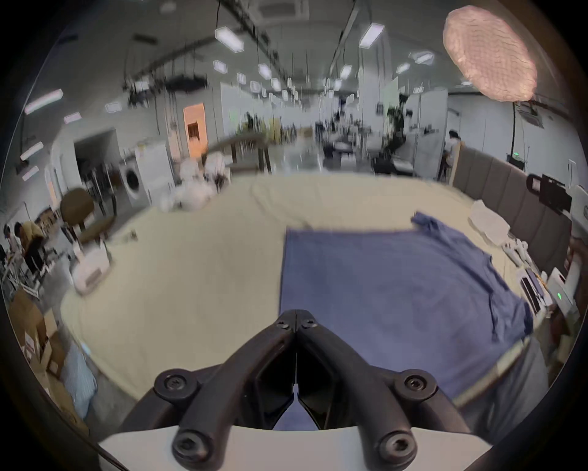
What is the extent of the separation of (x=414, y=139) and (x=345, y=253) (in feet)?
12.66

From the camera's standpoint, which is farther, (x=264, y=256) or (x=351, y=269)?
(x=264, y=256)

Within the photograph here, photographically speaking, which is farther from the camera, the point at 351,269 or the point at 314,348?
the point at 351,269

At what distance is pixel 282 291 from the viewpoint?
315mm

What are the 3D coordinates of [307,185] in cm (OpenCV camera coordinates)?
(6.1, -23.8, 80.2)

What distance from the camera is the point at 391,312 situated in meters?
0.26

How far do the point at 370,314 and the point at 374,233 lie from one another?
268mm

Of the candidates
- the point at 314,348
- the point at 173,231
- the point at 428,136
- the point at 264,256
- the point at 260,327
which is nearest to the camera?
the point at 314,348

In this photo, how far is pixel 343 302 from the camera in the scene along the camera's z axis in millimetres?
291

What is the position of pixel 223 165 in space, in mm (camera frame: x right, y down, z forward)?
(-396, -392, 866)

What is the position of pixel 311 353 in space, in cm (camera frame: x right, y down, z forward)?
(0.8, 5.8, 7.2)

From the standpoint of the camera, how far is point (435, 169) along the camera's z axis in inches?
83.29

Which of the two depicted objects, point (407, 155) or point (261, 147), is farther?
point (407, 155)

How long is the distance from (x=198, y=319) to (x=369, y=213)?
0.58 m

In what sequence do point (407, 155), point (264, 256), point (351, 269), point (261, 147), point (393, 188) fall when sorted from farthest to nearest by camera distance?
point (407, 155) → point (261, 147) → point (393, 188) → point (264, 256) → point (351, 269)

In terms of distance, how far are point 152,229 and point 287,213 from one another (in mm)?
536

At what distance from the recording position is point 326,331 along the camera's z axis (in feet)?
0.27

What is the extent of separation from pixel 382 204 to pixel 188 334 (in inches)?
28.49

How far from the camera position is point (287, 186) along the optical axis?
800 mm

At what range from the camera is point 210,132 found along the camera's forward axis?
5.55 meters

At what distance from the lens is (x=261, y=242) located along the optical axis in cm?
44.6

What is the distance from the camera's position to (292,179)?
89.3 cm

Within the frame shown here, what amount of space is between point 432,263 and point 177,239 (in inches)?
28.96
